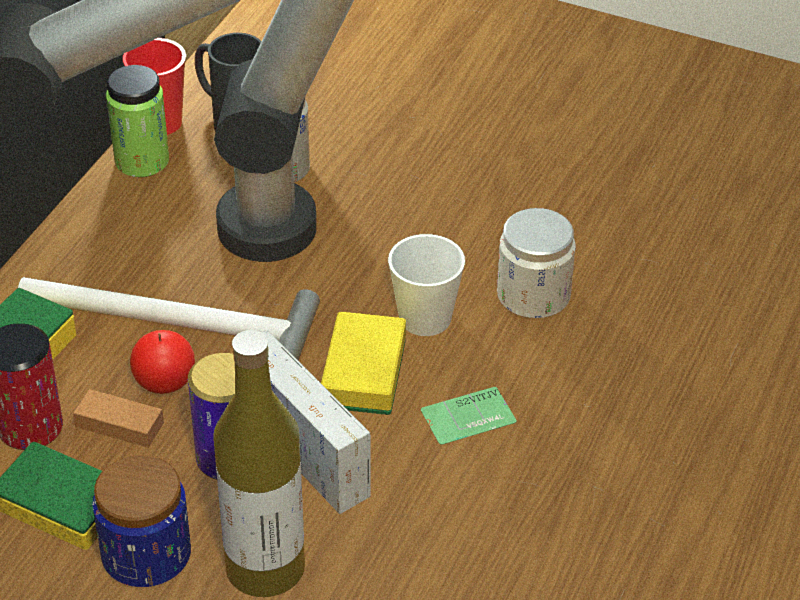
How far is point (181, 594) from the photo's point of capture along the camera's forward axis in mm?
1782

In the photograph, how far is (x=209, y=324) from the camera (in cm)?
201.8

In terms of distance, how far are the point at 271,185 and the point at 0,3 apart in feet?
1.846

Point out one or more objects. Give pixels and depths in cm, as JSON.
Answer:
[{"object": "box", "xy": [118, 418], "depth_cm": 191.3}, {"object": "jar", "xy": [137, 121], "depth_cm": 215.4}]

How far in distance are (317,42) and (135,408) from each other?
16.34 inches

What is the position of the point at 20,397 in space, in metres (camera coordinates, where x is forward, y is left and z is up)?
(1.853, 0.371, -0.095)

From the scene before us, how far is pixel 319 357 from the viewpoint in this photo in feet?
6.589

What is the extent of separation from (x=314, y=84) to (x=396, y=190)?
0.740ft

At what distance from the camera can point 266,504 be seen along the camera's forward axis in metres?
1.688

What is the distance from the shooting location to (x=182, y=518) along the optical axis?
1757 mm

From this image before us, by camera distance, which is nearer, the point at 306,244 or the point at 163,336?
the point at 163,336

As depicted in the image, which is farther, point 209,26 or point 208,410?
point 209,26

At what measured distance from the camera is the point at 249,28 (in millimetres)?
2434

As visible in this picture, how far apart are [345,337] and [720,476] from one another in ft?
1.350

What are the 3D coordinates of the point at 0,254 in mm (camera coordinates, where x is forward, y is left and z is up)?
(2597, 548, 62)

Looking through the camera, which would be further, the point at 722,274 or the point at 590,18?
the point at 590,18

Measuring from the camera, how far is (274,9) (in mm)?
2465

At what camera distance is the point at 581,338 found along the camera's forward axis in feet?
6.665
